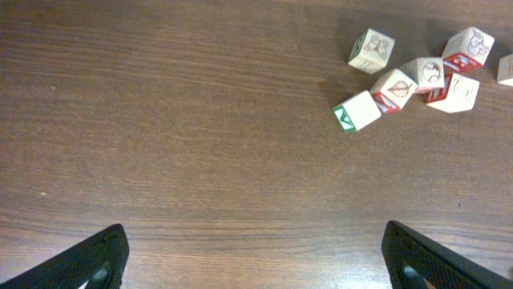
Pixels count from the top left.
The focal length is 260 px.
Input: If someone said the camera shows the pale cube at (453, 99) on the gripper's right, would you agree or disagree?
Output: agree
Input: Should the gripper head left in the camera's view if it wants to get sideways closer to the green-faced cube at (357, 111)?
Output: no
Input: From the camera's view, does putting your hand on the right side of the pale cube at (453, 99) and pushing move the pale cube at (453, 99) toward the green-faced cube at (357, 111)?
Output: yes
